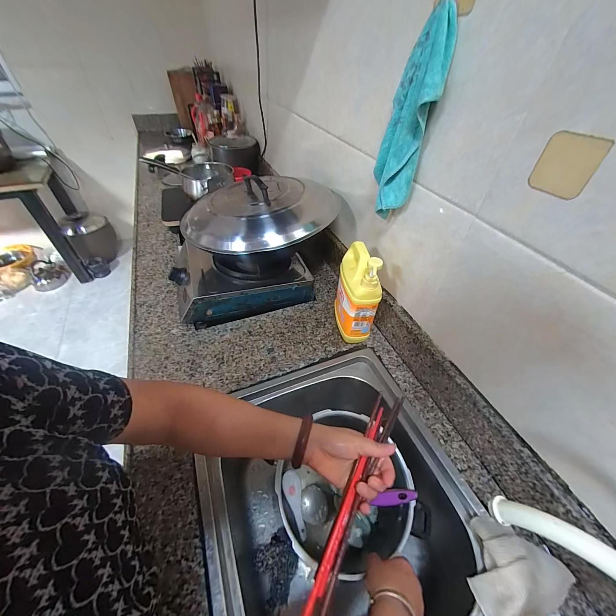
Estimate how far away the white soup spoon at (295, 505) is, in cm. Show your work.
Opposite edges: (295, 471), (301, 539)
Physical span across the line of sight ≈ 15.0 cm
Span in pixels = √((301 - 295)² + (539 - 471)²) = 68 px
Focal length ≈ 270 px
Distance from the camera = focal length × physical span / span in pixels = 270 × 15.0 / 68 = 59.6 cm
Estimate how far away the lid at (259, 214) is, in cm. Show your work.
Opposite edges: (179, 224), (340, 202)
Physical span across the line of sight ≈ 41.6 cm
Span in pixels = √((340 - 179)² + (224 - 202)²) = 162 px
Distance from the camera = focal length × physical span / span in pixels = 270 × 41.6 / 162 = 69.3 cm
